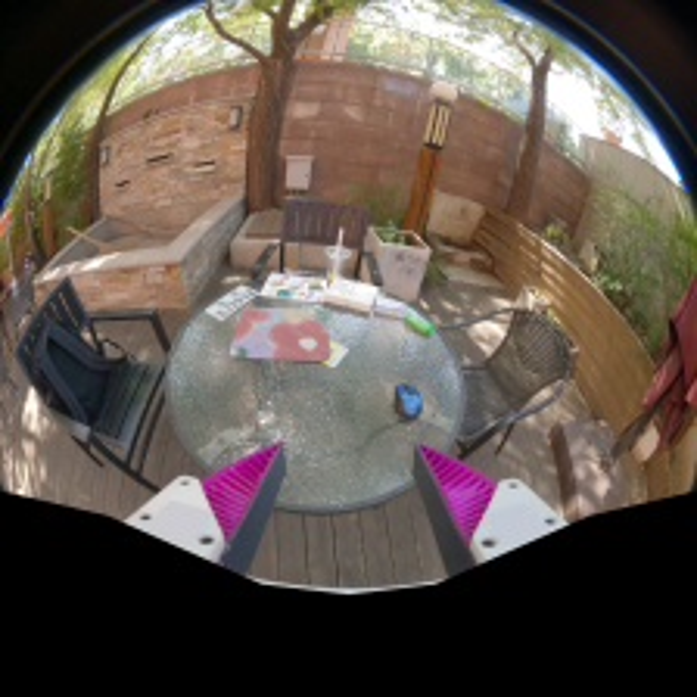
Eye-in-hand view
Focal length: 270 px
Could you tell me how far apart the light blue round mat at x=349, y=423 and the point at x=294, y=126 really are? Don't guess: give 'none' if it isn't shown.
none
Locate the small dark blue mouse with one point. Don't guess: give 'none' if it isn't shown.
x=409, y=399
How far does the camera sit from the brick wall at x=188, y=157? Don't guess: give 'none' if it isn't shown.
2.27m
Which is closest to the camera between the point at x=521, y=275 and the point at x=558, y=278?
the point at x=558, y=278
